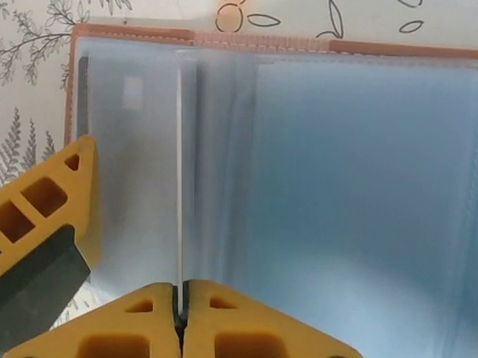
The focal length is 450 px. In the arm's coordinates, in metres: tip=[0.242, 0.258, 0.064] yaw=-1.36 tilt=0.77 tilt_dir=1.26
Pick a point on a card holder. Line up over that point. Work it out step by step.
Card holder: pixel (355, 188)
Spot straight below the gripper: (278, 252)
Gap right in the picture ≈ 0.020 m
Gap up in the picture ≈ 0.020 m
Picture right, in the arm's axes = (cos(yaw), sin(yaw)) = (cos(-1.36), sin(-1.36)) = (0.209, -0.978)
Picture up, in the arm's axes = (-sin(yaw), cos(yaw)) = (0.978, 0.209)
Move = gap right × picture right + gap up × picture up = 0.020 × (0.209, -0.978) + 0.020 × (0.978, 0.209) = (0.024, -0.015) m
Target = tip + move = (0.242, 0.258) + (0.024, -0.015) = (0.266, 0.243) m
Length of the move = √(0.024² + (-0.015)²) = 0.028 m
Lined up before moving (within 0.02 m)? 0.028 ≥ 0.02, so no
